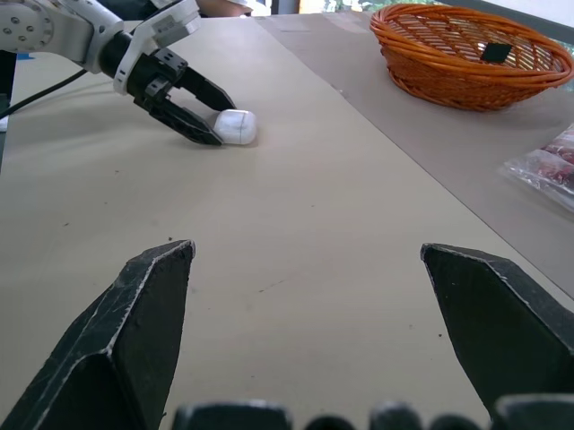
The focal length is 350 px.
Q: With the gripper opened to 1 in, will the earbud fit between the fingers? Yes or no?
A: no
